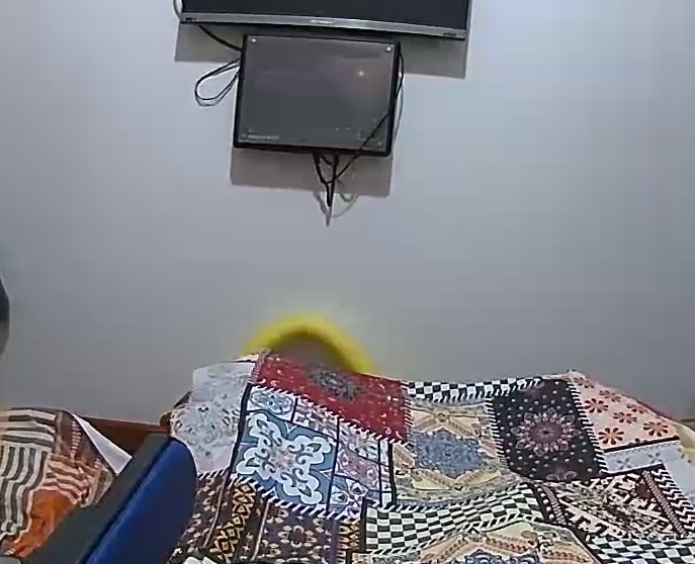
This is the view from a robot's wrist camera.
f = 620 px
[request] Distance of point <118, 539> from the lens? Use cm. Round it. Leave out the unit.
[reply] 9
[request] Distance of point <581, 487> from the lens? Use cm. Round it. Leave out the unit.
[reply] 79
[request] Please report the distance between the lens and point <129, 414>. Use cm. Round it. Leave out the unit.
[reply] 170
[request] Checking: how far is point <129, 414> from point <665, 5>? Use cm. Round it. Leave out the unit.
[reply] 193
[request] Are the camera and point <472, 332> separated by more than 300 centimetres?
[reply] No.
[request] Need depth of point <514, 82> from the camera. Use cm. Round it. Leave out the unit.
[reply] 152
